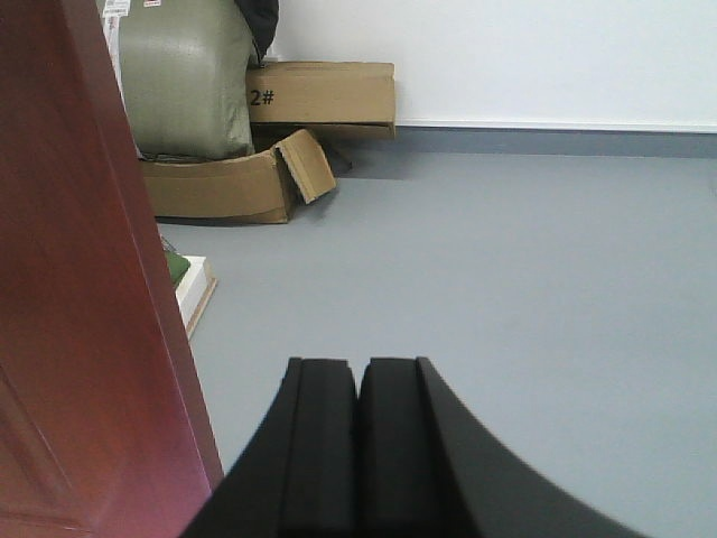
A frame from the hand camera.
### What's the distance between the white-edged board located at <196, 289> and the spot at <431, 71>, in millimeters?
About 1184 millimeters.

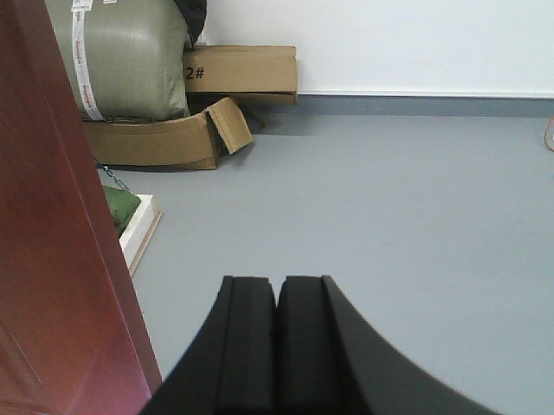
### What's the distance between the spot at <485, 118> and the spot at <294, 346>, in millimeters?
About 2305 millimeters.

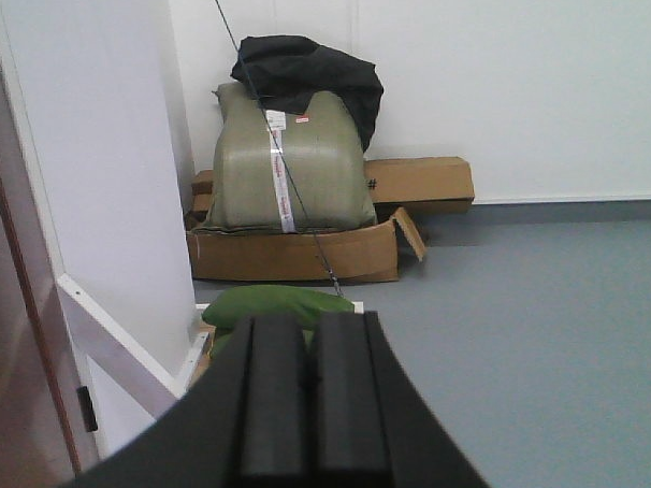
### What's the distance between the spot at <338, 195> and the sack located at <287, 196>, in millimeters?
About 185 millimeters.

